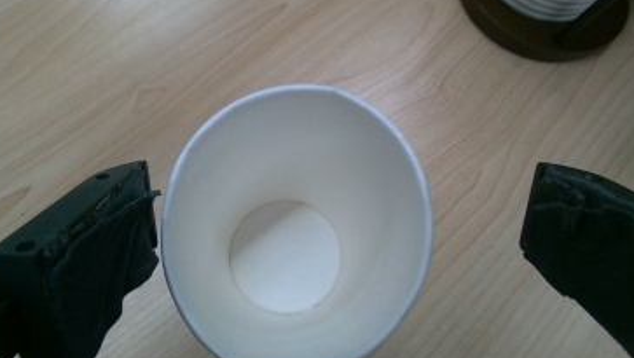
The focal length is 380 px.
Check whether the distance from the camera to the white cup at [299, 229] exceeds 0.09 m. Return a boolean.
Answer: True
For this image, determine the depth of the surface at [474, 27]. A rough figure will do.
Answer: 0.24 m.
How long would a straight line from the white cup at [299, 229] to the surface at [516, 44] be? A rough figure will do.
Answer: 0.17 m.
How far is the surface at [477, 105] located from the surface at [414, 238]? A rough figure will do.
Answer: 0.15 m.
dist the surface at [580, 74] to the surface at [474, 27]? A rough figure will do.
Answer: 0.07 m.
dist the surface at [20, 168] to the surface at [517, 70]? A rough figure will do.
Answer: 0.28 m.
